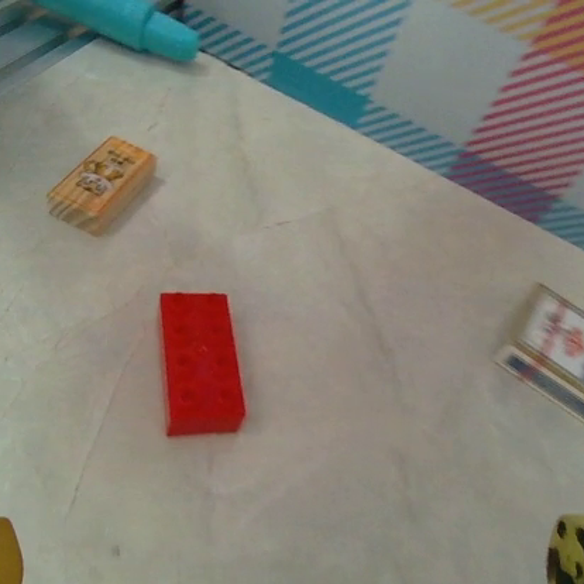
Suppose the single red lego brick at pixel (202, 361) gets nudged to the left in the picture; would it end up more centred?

no

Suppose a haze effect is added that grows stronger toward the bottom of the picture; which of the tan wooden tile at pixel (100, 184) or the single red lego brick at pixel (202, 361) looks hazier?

the single red lego brick

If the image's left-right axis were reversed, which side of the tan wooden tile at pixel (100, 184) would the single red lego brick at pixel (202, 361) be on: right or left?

left

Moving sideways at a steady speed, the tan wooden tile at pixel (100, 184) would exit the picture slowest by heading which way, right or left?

right

